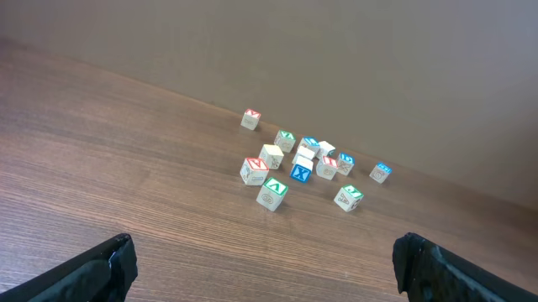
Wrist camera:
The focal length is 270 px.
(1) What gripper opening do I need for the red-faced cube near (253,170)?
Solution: approximately 42 millimeters
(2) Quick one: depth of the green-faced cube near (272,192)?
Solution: approximately 372 millimeters
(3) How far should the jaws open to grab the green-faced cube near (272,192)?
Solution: approximately 32 millimeters
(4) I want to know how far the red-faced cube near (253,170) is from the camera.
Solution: approximately 401 millimeters
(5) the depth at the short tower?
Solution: approximately 465 millimeters
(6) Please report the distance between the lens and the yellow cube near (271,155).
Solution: approximately 455 millimeters
